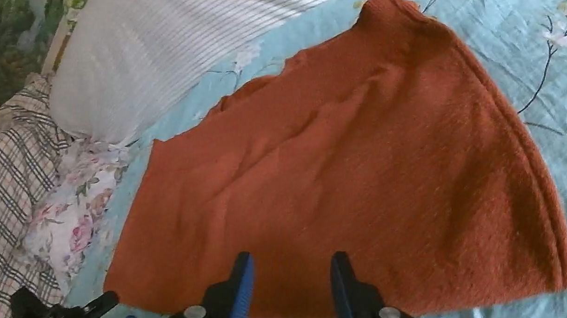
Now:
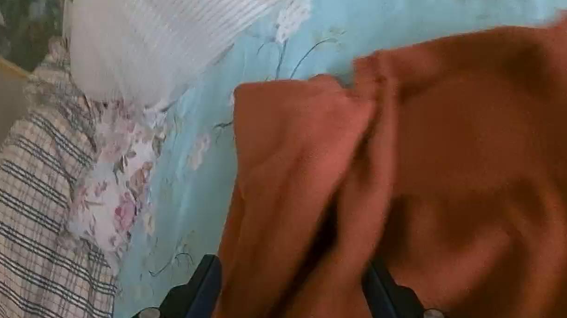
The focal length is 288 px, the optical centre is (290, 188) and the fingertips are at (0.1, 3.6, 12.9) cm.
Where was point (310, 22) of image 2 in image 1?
[258, 59]
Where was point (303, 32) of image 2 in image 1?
[253, 65]
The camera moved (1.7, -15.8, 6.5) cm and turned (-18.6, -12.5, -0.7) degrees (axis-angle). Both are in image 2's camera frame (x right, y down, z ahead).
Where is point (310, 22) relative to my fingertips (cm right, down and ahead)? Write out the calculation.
Same point in image 1: (258, 59)
Lens distortion: large, but it mostly cancels out here
With the camera's turn undone = (258, 59) rotated by (18.6, 12.5, 0.7) degrees = (324, -78)
Shift in y = -78 - 22 = -100 px
Pixels from centre = -78 - 188 = -266 px
Depth = (focal length * move down - pixels from centre * move ahead) / shift = (288 * (-15.8) - (-266) * 6.5) / (-100) = (-4550.4 - (-1729)) / (-100) = -2821.4 / (-100) = 28.2 cm
Right of the camera ≈ 2.2 cm
Down from the camera ≈ -18.5 cm
Offset = (right, down, depth) - fingertips = (2.2, -18.5, 28.2) - (0.1, 3.6, 12.9) = (2.1, -22.1, 15.3) cm
Is that point where the fingertips would close? no
